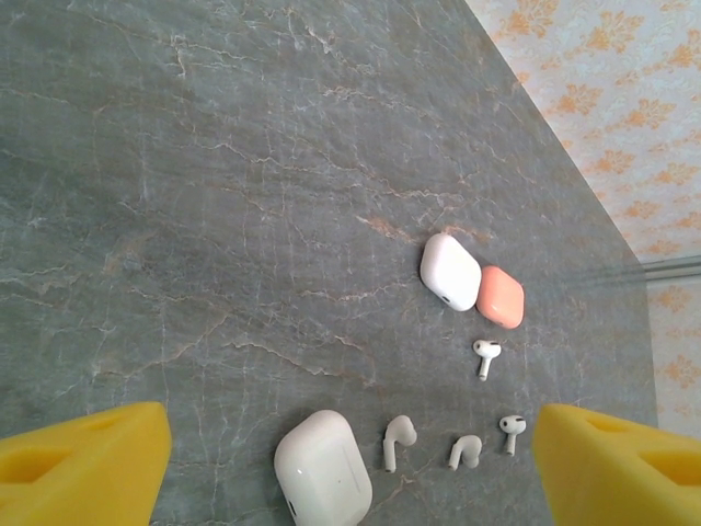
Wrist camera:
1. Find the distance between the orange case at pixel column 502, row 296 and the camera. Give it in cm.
about 35.6cm
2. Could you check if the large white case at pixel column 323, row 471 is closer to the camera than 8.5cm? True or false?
false
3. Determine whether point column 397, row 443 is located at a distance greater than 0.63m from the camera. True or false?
false
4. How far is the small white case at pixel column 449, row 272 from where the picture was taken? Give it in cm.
about 30.7cm
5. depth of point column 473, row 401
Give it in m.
about 0.337m
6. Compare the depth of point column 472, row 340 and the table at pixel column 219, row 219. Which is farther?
point column 472, row 340
